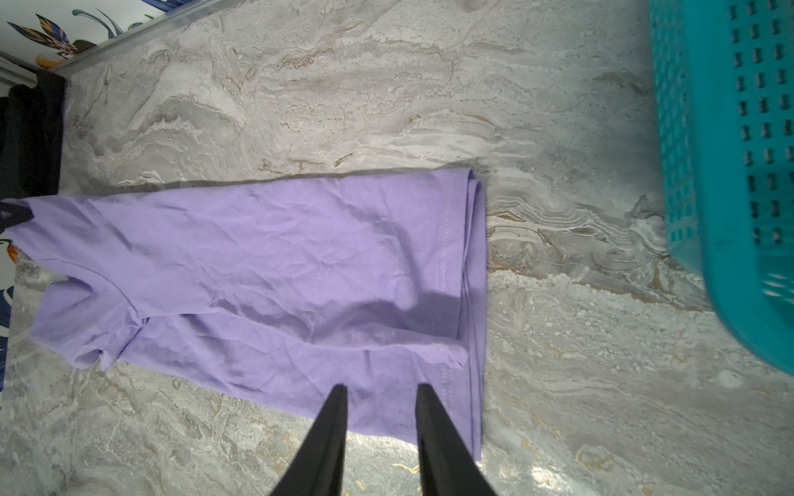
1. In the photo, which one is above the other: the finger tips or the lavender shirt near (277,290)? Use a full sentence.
The lavender shirt near (277,290) appears above the finger tips in the photo.
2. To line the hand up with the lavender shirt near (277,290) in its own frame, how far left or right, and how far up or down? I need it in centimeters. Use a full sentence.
Aligning the claw with the lavender shirt near (277,290) in gripper coordinates takes 11.8 centimeters left and 8.9 centimeters down.
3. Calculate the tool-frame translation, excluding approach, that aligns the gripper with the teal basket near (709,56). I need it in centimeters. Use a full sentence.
The in-plane displacement from the gripper axis to the teal basket near (709,56) amounts to 12.4 centimeters right and 10.0 centimeters up.
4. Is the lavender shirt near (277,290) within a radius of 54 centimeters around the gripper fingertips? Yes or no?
Yes.
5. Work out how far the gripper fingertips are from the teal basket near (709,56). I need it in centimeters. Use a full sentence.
Right now, the teal basket is 17.2 centimeters from the gripper tips.
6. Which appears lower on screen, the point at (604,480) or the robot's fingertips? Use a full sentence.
In the photo, the point at (604,480) appears lower than the robot's fingertips.
